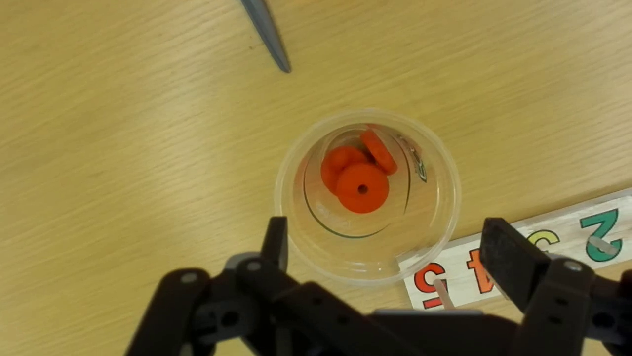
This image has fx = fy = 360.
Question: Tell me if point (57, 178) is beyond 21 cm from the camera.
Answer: Yes

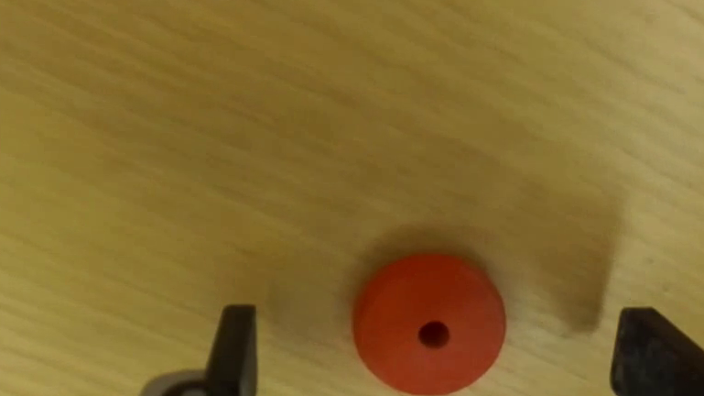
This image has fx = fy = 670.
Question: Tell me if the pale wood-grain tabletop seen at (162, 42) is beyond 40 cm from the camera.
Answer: No

